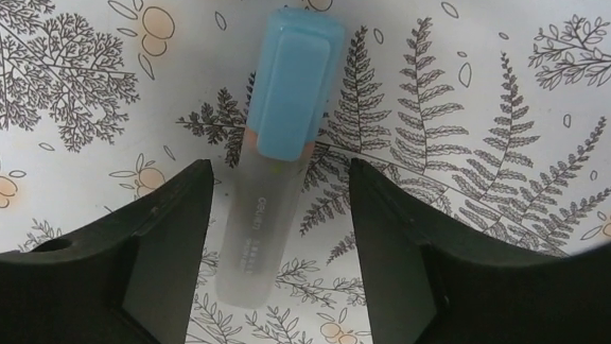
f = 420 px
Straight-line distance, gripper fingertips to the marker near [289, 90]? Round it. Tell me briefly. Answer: The separation between the fingertips and the marker near [289, 90] measures 4 cm.
